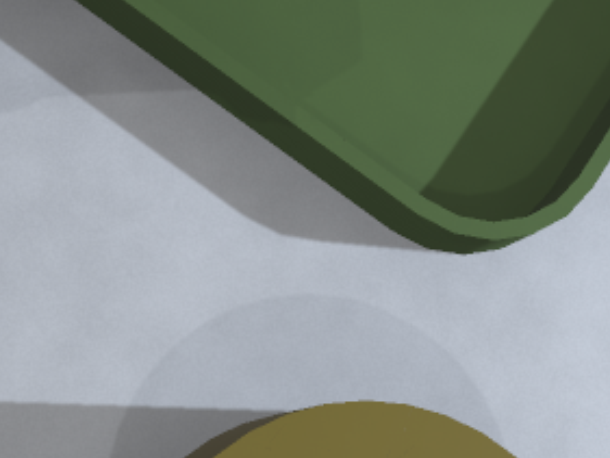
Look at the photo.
The point at (79,68) lies at roughly 296 mm from the camera.
The point at (296,235) sits 301 mm from the camera.
The camera sees the point at (64,74) at a depth of 294 mm.
In camera coordinates, the point at (174,335) has a depth of 287 mm.
The point at (509,350) lies at roughly 309 mm from the camera.
The point at (441,124) sits 315 mm from the camera.
